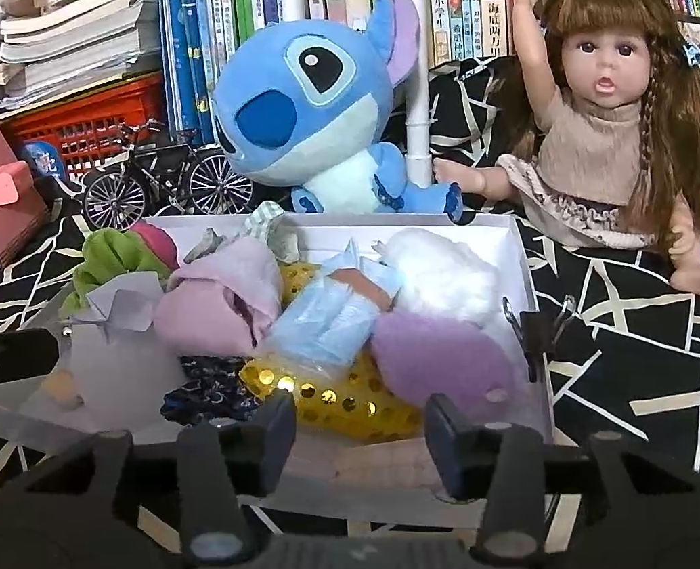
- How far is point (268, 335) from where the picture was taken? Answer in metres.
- Point (268, 335) sits about 0.209 metres away.
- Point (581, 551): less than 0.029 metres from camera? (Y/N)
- N
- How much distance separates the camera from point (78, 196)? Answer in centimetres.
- 48.3 centimetres or so.
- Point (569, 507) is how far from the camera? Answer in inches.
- Point (569, 507) sits about 7.3 inches away.
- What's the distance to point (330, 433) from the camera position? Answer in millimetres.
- The depth is 225 millimetres.
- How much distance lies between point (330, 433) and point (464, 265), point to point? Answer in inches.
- Close to 4.2 inches.
